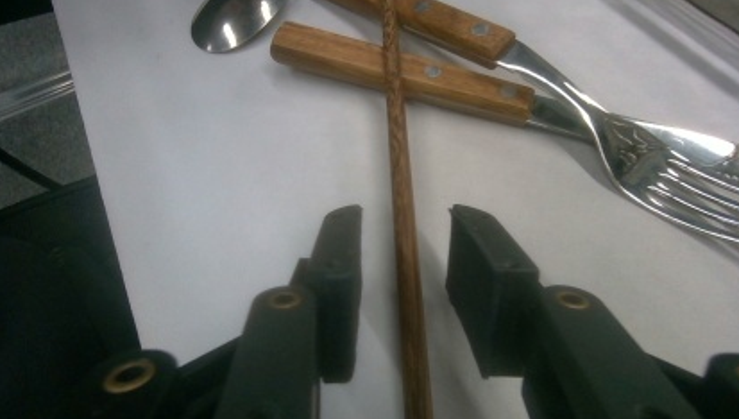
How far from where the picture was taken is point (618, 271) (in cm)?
11.5

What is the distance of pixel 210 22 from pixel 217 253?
0.357ft

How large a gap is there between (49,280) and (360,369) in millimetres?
164

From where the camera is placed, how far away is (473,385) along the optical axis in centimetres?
10.3

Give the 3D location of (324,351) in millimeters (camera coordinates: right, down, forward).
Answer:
(-9, 27, 75)

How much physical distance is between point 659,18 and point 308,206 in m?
0.17

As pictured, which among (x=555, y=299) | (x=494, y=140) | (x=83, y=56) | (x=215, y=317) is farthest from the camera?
(x=83, y=56)

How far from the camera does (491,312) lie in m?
0.07

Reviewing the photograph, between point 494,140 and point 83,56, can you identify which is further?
point 83,56

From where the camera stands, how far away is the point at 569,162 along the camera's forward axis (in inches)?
5.26

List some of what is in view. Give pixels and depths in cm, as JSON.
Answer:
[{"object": "brown chopstick", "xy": [399, 174], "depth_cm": 12.6}]

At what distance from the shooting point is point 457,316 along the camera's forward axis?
111 mm

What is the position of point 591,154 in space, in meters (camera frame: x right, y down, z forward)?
(0.077, -0.019, 0.134)

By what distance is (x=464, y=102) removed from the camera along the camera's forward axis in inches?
5.41

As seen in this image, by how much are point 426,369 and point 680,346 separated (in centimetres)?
7.0

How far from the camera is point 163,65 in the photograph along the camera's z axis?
16.2cm

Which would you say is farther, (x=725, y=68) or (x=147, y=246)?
(x=725, y=68)

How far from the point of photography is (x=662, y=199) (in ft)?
0.41
